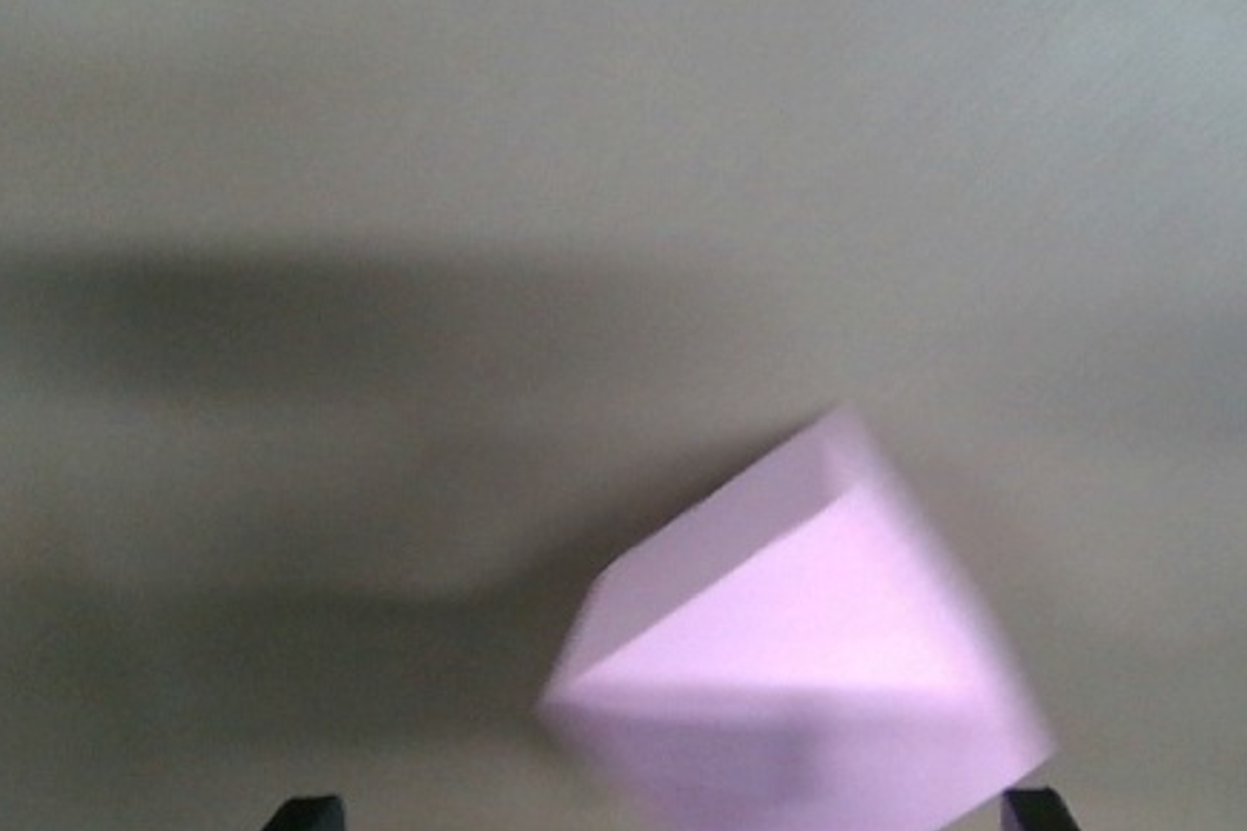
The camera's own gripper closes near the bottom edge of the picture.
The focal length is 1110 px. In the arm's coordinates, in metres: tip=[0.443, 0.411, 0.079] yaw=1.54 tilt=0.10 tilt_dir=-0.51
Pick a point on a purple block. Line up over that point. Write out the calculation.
Purple block: at (786, 671)
Spot straight below the gripper: (689, 749)
Gap right in the image ≈ 0.016 m
Gap up in the image ≈ 0.012 m
Image right, in the arm's axes = (cos(yaw), sin(yaw)) = (cos(1.54), sin(1.54)) = (0.031, 1.000)
Image up, in the arm's axes = (-sin(yaw), cos(yaw)) = (-1.000, 0.031)
Move = gap right × image right + gap up × image up = 0.016 × (0.031, 1.000) + 0.012 × (-1.000, 0.031) = (-0.012, 0.016) m
Target = tip + move = (0.443, 0.411) + (-0.012, 0.016) = (0.431, 0.427) m
Distance to move = √((-0.012)² + 0.016²) = 0.02000 m
Lined up before moving (within 0.02 m)? 0.02000 ≥ 0.02, so no
